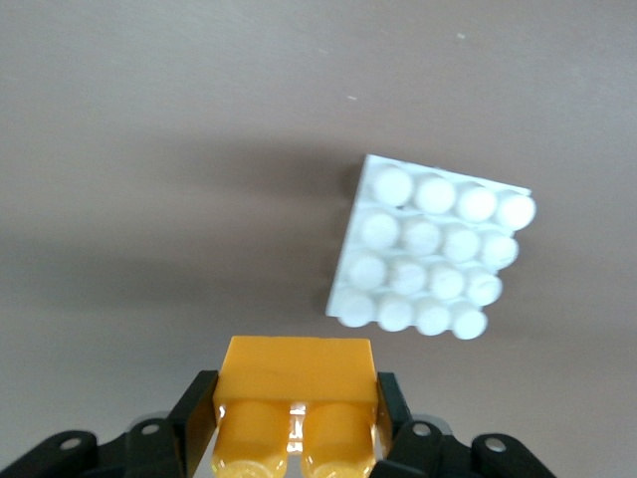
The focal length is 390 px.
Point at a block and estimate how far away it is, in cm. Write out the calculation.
Position in the image: (428, 244)
Endpoints: (415, 326), (451, 172)
Size in the image = sqrt((451 - 415)^2 + (326 - 172)^2) = 158 px
Real size: about 11.9 cm
Depth = focal length * real size / size in the image = 390 * 11.9 / 158 = 29.4 cm
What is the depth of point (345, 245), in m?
0.29
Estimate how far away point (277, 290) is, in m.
0.30
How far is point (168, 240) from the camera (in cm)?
27.0
